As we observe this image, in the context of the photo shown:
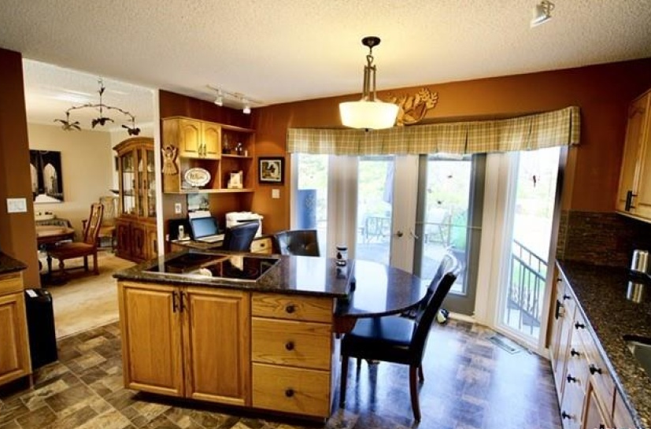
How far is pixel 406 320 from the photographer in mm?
2328

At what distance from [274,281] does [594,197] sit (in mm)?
2486

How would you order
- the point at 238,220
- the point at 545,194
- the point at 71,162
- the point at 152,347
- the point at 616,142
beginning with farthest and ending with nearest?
the point at 71,162, the point at 238,220, the point at 545,194, the point at 616,142, the point at 152,347

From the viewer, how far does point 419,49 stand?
7.46ft

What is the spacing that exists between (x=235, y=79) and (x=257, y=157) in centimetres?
133

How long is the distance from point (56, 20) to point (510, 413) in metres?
3.69

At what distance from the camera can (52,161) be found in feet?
19.4

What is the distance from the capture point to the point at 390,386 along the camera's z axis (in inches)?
93.3

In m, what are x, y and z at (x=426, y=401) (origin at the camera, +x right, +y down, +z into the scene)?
(0.68, 1.26, 2.21)

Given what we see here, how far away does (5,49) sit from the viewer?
235cm

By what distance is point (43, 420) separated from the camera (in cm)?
196

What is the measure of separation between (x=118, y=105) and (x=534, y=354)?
570 cm

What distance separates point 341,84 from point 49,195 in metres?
5.97

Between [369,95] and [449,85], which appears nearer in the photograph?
[369,95]

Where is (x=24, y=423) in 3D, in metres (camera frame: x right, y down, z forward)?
(-1.79, 1.24, 1.93)

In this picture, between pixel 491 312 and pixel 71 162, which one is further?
pixel 71 162

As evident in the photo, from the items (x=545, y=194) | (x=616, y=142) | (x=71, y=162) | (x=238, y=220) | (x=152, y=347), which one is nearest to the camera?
(x=152, y=347)

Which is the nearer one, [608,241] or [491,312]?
[608,241]

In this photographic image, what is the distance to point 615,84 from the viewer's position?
7.93 feet

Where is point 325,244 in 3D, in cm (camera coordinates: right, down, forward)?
(0, 37, 407)

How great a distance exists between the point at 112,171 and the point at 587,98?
768 centimetres

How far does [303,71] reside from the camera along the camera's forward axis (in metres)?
2.78

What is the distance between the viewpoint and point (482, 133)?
9.95 ft
